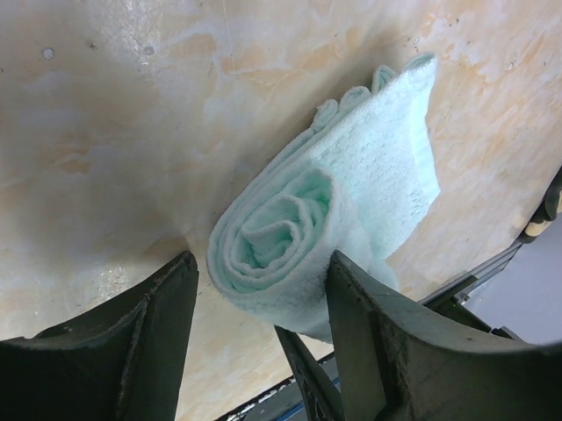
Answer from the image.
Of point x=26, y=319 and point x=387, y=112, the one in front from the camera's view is point x=26, y=319.
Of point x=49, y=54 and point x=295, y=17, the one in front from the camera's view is point x=49, y=54.
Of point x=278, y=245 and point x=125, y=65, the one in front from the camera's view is point x=125, y=65.
